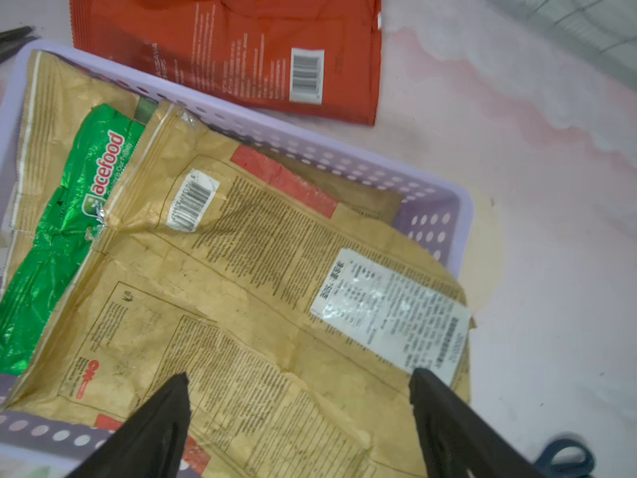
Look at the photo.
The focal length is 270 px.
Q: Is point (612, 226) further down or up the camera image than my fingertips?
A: Up.
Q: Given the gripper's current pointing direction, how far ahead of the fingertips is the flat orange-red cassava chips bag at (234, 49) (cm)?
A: ~24.2 centimetres.
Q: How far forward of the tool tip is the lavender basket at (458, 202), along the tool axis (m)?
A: ~0.135 metres.
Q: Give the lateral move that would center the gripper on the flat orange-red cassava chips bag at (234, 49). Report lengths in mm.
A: 65 millimetres to the left.
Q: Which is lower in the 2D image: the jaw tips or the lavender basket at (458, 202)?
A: The jaw tips.
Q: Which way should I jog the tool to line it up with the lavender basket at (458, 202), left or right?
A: Right.
